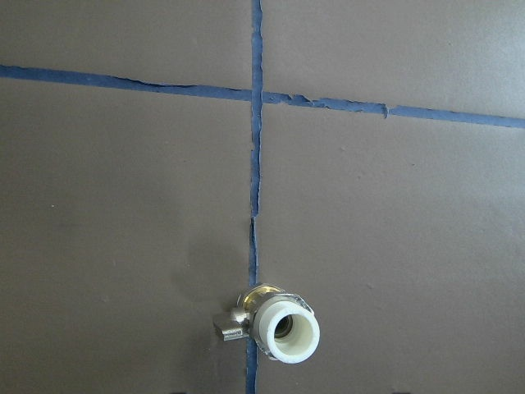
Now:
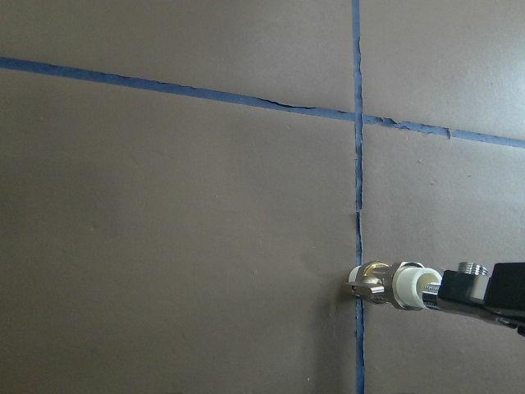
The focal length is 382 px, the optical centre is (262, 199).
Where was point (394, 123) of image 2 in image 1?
[308, 101]
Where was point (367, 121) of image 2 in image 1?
[269, 99]
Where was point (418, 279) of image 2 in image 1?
[280, 322]
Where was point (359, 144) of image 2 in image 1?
[257, 131]
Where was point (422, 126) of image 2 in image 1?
[348, 103]
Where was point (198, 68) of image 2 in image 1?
[28, 42]
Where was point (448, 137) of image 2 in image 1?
[384, 116]
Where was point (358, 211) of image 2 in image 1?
[253, 217]
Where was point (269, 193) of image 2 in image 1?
[127, 199]
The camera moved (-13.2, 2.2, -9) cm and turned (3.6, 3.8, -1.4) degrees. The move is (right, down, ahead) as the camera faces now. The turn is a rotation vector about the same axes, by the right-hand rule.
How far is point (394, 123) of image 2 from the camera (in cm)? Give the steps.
Same point in image 1: (308, 101)
Lens distortion: small
With the camera's turn undone = (308, 101) rotated by (-3.6, -3.8, 1.4) degrees = (284, 128)
Parallax in x = 284 − 394 = -110 px
Pixels from centre = 284 − 262 = 22 px
Depth = (focal length × move right − pixels from centre × move ahead) ÷ parallax = (382 × (-13.2) − 22 × (-9)) ÷ (-110) = (-5042.4 − (-198)) ÷ (-110) = -4844.4 ÷ (-110) = 44.0 cm
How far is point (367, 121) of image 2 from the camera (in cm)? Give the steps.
Same point in image 1: (269, 99)
Lens distortion: small
With the camera's turn undone = (269, 99) rotated by (-3.6, -3.8, 1.4) degrees = (246, 124)
Parallax in x = 246 − 367 = -121 px
Pixels from centre = 246 − 262 = -16 px
Depth = (focal length × move right − pixels from centre × move ahead) ÷ parallax = (382 × (-13.2) − (-16) × (-9)) ÷ (-121) = (-5042.4 − 144) ÷ (-121) = -5186.4 ÷ (-121) = 42.9 cm
